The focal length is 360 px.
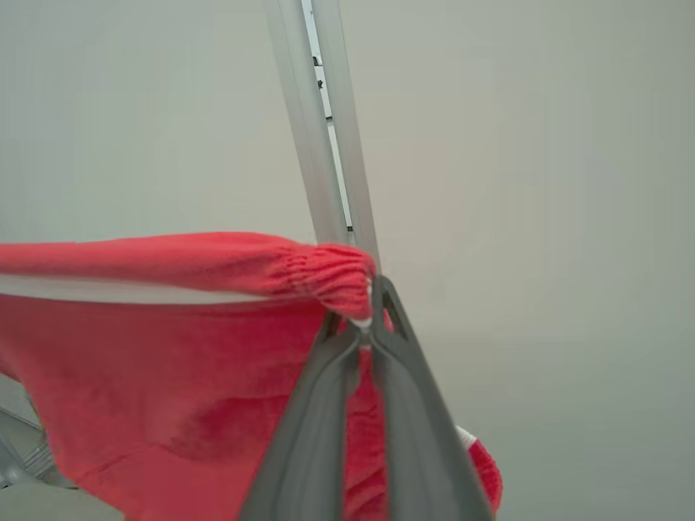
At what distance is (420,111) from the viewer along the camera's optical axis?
360 mm

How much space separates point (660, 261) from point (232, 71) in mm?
497

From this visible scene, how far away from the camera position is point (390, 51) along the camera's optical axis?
347 millimetres

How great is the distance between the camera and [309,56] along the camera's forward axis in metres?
0.375

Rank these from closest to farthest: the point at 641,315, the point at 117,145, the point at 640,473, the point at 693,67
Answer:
1. the point at 693,67
2. the point at 641,315
3. the point at 640,473
4. the point at 117,145

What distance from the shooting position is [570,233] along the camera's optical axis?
0.354 metres

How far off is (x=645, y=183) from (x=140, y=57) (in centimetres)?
59.3

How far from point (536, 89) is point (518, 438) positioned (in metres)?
0.420

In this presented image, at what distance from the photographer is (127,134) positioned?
510mm

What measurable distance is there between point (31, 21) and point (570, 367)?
86.3cm

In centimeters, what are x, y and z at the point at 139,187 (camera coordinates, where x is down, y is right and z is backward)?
(-11.0, -31.4, -53.6)

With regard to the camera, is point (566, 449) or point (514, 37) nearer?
point (514, 37)

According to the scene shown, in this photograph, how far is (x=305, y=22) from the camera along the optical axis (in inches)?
14.33

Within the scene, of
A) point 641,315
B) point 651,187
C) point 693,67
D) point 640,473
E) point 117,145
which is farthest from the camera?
point 117,145

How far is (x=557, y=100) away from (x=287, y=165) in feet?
0.948

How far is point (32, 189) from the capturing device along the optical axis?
0.638 m

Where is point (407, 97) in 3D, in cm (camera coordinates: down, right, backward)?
(-16.5, 6.0, -35.8)

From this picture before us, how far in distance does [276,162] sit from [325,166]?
0.064 meters

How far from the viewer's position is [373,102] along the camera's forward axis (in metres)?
0.371

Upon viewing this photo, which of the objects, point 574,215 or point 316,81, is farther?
point 316,81

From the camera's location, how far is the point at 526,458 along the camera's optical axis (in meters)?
0.470

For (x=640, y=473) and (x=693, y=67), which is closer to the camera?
(x=693, y=67)

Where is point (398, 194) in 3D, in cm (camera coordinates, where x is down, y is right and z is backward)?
(-7.5, 5.8, -40.4)
